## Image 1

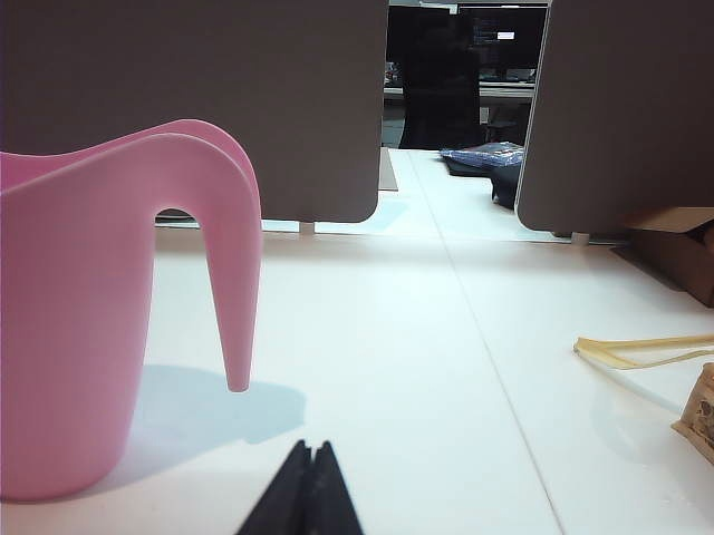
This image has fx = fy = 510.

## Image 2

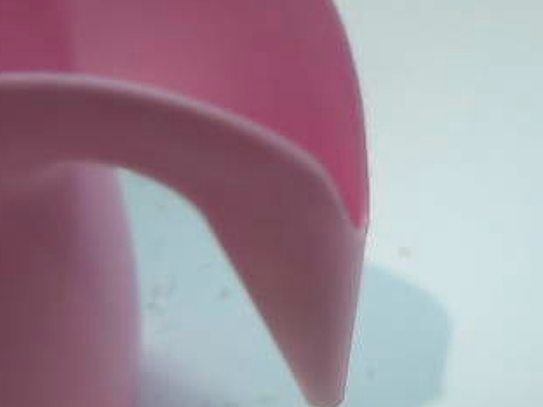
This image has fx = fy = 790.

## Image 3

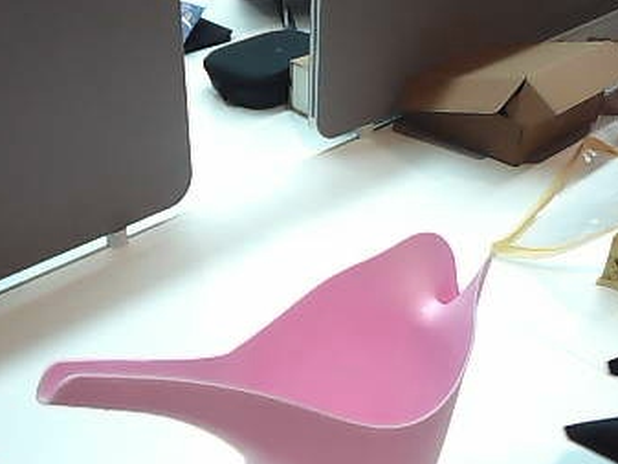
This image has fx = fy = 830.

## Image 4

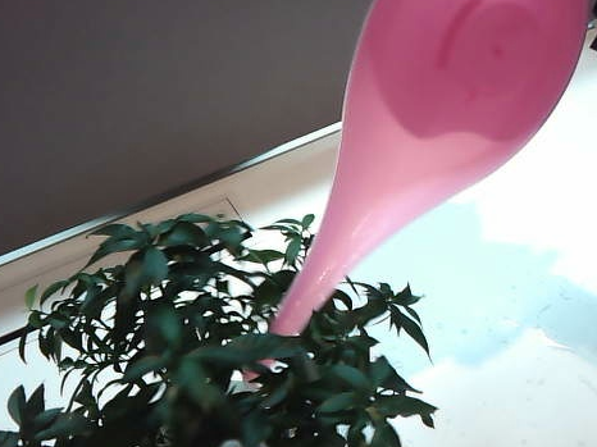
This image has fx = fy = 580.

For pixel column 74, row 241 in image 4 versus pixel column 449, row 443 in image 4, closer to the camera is pixel column 449, row 443 in image 4.
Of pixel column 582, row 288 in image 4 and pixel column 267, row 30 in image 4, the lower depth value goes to pixel column 582, row 288 in image 4.
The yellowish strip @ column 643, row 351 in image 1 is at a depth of 48.4 cm.
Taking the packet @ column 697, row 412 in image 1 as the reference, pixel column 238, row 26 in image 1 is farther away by 25.9 cm.
